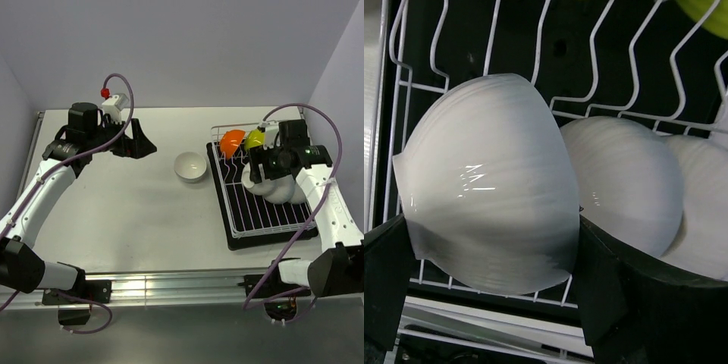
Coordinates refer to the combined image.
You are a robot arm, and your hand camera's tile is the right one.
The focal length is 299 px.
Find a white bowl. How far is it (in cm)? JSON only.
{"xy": [490, 220], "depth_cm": 11.4}
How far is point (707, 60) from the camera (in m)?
0.257
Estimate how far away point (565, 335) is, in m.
0.339
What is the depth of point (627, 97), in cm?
27.4
